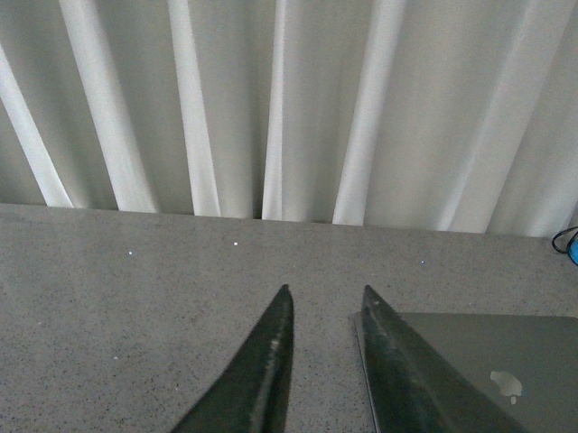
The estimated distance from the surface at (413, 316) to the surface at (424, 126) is 30.4 centimeters.
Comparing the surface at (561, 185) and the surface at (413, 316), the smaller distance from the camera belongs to the surface at (413, 316).
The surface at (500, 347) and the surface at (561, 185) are 34.0 centimeters apart.
